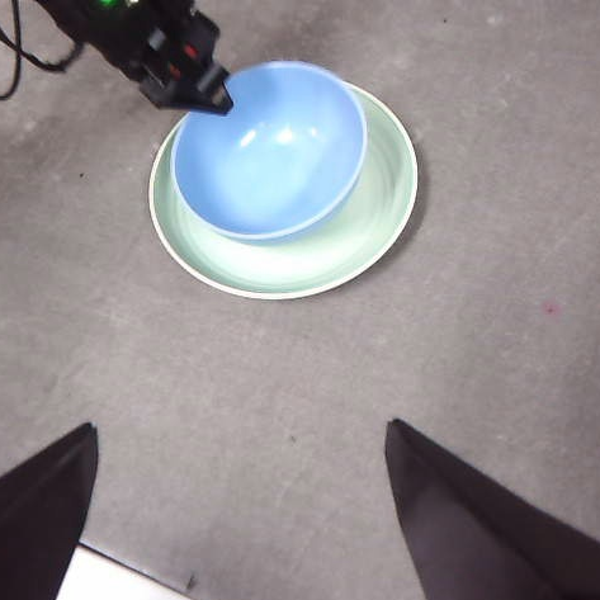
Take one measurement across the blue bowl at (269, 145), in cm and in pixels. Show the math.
Real span ≈ 13.8 cm
Opposite edges: (202, 217), (346, 86)
Span in pixels = sqrt((346 - 202)^2 + (217 - 86)^2) = 195 px
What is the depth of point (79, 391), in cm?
41.0
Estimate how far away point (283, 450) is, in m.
0.37
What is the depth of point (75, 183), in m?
0.48
